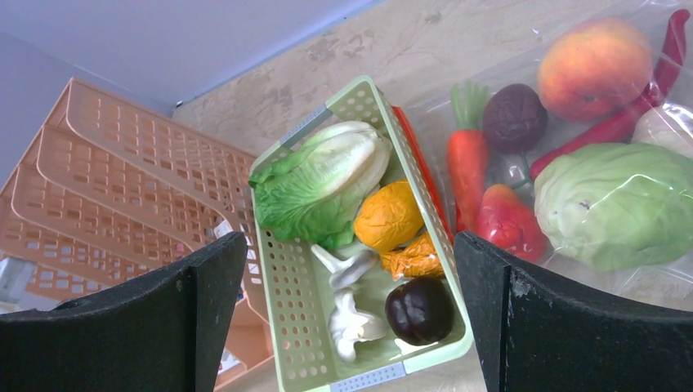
Of the pale-green cabbage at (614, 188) and the carrot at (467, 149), the object located closer to the end-effector's fingertips is the pale-green cabbage.
The carrot, when compared with the red chili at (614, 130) in the photo, sits on the left.
